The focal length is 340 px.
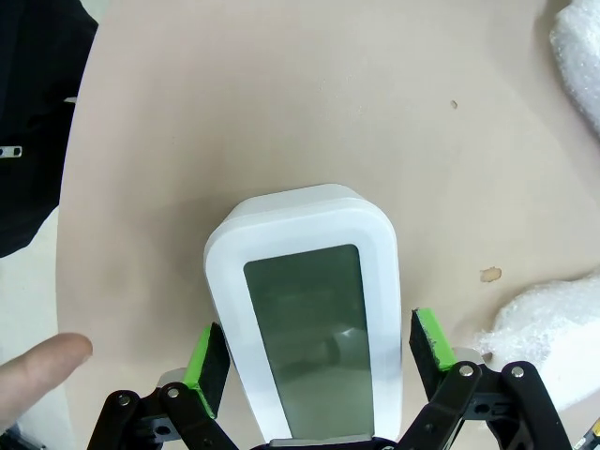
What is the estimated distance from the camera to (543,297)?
6.27 inches

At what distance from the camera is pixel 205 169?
0.15m

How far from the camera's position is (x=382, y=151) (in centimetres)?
15.1

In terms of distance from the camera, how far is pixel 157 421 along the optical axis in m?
0.09

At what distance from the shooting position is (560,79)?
0.14 metres

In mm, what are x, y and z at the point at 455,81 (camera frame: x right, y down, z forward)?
(76, -72, 142)

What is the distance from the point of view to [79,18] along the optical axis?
0.23 meters

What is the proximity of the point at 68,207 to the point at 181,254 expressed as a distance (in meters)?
0.07

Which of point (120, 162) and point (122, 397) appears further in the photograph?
point (120, 162)

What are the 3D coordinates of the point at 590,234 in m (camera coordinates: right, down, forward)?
(0.202, 0.004, 0.173)

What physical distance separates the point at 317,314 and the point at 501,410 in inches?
2.98

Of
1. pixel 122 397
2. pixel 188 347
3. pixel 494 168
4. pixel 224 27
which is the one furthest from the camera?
pixel 188 347

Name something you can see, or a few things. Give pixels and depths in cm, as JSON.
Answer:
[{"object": "bare clock", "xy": [302, 309], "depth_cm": 12.1}]

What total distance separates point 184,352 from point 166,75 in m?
0.15

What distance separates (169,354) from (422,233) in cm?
15.6

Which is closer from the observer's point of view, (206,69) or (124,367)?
(206,69)

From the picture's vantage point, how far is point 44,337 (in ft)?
3.85

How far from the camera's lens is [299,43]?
5.30 inches
